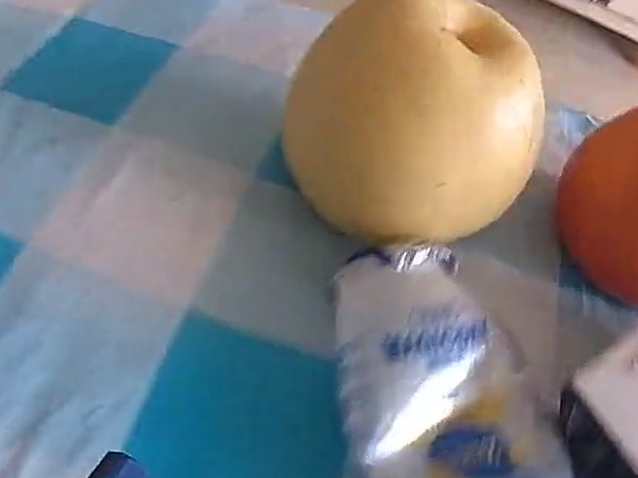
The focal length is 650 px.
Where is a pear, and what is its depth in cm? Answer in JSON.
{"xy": [413, 110], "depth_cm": 16.1}
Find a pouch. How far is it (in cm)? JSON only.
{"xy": [450, 415], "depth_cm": 16.2}
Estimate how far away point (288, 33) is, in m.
0.265
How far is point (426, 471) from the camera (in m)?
0.153
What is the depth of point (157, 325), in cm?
17.1
